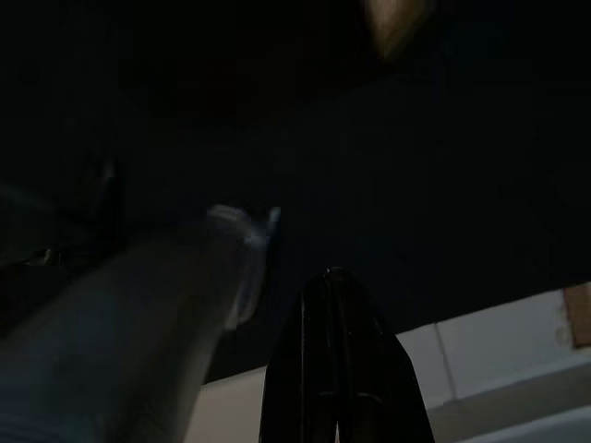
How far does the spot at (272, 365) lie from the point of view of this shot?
73 millimetres or so.
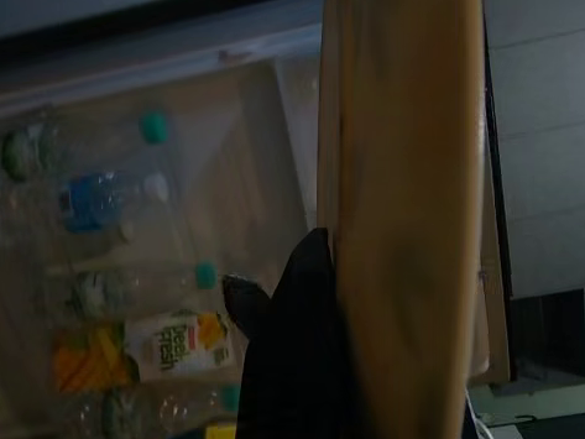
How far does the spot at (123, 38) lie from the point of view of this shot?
531 millimetres or so.
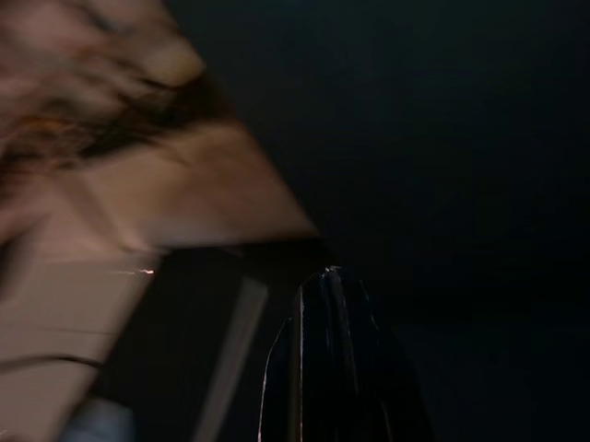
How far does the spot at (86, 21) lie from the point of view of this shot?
876 millimetres or so.
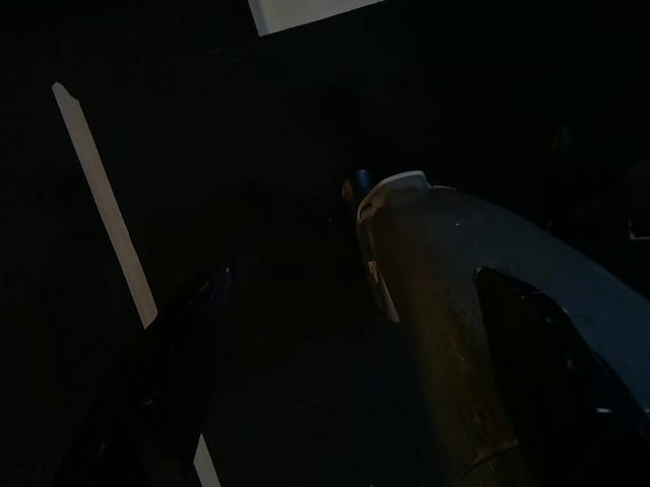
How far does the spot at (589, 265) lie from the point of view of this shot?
140 millimetres or so.
